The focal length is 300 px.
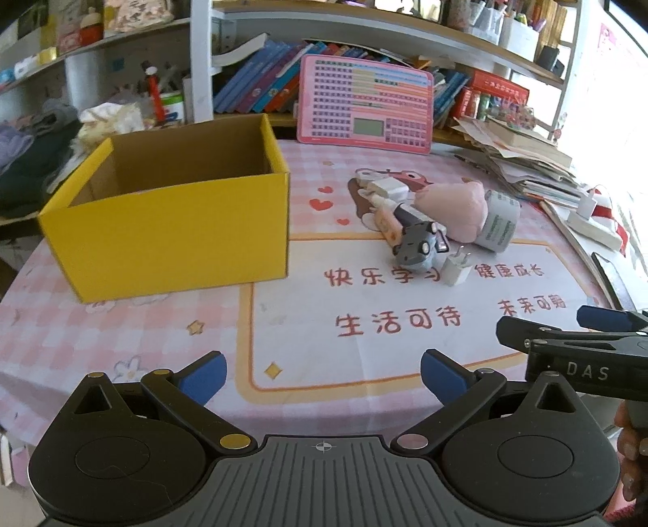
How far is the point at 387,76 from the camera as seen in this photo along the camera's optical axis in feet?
1.87

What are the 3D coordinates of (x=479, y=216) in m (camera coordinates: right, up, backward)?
(0.198, 0.082, -0.348)

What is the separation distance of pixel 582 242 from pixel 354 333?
0.54m

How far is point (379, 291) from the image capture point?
315 mm

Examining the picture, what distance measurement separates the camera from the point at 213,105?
61.7cm

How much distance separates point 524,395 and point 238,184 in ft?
0.76

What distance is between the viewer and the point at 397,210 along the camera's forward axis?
0.39 metres

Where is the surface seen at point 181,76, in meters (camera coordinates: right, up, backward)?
(-0.383, 0.544, -0.607)

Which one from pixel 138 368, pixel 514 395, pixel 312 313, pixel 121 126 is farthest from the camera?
pixel 121 126

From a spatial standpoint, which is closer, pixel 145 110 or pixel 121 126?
pixel 121 126

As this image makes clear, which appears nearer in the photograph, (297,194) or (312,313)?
(312,313)

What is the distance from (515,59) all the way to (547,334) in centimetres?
77.6

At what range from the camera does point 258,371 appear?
236 mm

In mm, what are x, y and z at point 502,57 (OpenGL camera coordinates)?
(451, 567, -513)

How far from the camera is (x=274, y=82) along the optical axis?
60.0 cm

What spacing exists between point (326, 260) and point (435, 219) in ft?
0.53

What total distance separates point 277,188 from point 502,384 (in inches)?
8.51

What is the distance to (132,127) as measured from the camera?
1.454 ft

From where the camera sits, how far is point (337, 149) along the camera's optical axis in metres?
0.60

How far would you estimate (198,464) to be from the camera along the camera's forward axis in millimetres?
50

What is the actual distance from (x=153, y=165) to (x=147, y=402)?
1.360 ft

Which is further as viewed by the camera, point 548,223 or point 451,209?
point 548,223

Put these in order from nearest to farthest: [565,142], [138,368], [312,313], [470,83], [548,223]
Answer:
[138,368] < [312,313] < [548,223] < [470,83] < [565,142]
